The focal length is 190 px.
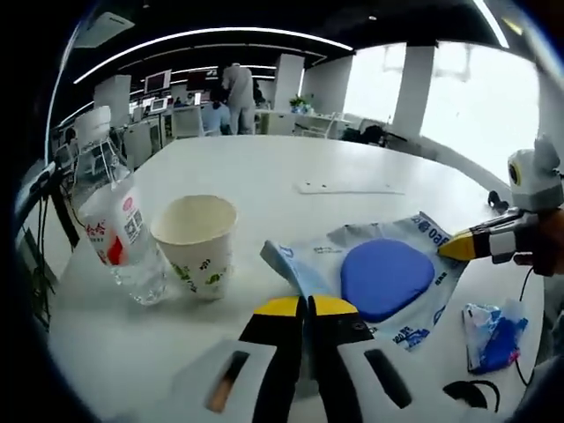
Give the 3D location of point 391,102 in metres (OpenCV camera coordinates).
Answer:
(1.631, -2.050, 2.584)

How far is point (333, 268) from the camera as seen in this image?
0.486 feet

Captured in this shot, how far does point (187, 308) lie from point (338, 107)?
4916 millimetres

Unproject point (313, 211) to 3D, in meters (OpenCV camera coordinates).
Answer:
(0.021, -0.009, 0.307)

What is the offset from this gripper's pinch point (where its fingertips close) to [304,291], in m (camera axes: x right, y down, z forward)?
(0.005, 0.000, -0.004)

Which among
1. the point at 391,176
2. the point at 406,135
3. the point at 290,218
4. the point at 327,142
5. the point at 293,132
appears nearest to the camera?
the point at 290,218

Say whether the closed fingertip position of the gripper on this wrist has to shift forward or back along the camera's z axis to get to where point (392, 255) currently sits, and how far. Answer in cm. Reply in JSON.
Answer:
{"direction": "forward", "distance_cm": 3.6}

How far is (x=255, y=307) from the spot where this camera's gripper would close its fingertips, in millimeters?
62

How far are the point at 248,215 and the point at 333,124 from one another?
302.3 centimetres

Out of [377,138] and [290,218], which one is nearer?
[290,218]

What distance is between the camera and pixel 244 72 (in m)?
1.778

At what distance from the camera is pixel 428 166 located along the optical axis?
0.927 meters

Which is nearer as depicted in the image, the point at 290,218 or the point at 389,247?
the point at 389,247

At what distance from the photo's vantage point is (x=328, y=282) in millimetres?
137

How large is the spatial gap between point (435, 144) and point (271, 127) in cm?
249.9

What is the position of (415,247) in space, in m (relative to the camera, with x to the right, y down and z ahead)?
(0.128, 0.033, 0.178)

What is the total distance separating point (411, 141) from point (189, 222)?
2684 millimetres

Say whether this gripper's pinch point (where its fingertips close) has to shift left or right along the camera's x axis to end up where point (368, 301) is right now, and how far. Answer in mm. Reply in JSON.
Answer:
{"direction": "right", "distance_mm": 54}

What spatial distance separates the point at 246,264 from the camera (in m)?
0.199

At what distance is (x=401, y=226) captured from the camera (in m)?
0.203

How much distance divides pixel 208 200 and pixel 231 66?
8.703 feet

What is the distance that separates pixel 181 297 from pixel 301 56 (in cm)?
615.5

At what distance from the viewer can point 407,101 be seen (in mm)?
2202

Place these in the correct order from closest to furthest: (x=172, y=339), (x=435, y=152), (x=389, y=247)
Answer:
(x=172, y=339) < (x=389, y=247) < (x=435, y=152)

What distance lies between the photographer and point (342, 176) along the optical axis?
0.464m

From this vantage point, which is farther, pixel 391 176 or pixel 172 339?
pixel 391 176

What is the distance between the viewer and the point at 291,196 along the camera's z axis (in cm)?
34.2
